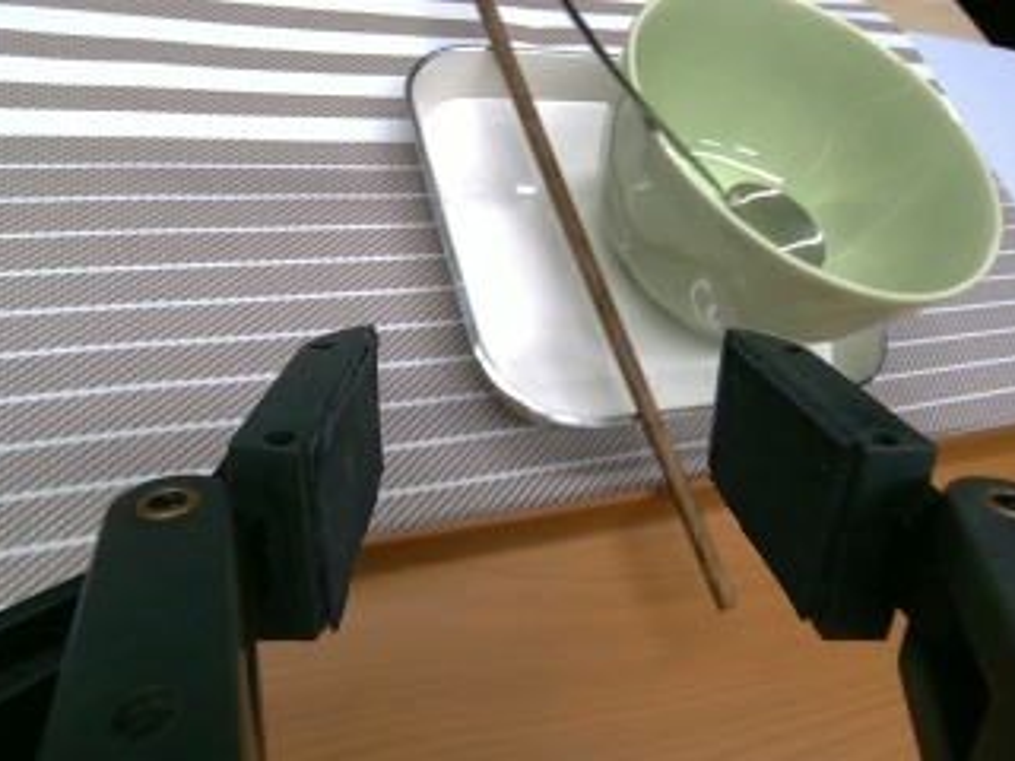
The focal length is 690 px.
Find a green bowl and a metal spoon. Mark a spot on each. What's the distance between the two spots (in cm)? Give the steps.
Green bowl: at (804, 115), depth ≈ 24.5 cm
Metal spoon: at (762, 204), depth ≈ 24.5 cm
Offset across the image ≈ 3.5 cm
Depth offset = 24.5 − 24.5 = 0.0 cm
Distance = √(offset across the image² + depth offset²) = √(3.5² + 0.0²) = 3.5 cm
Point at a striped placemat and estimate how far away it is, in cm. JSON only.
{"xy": [131, 210], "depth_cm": 19.7}
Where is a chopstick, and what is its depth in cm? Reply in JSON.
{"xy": [651, 420], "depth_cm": 18.8}
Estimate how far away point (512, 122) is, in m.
0.26
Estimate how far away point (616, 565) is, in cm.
18.2
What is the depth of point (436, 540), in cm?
16.6
